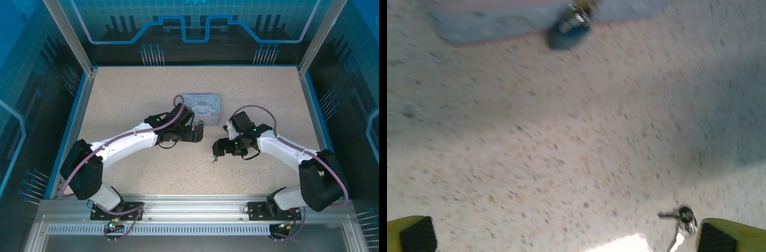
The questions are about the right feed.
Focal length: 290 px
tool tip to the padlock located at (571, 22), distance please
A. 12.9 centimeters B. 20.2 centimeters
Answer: A.
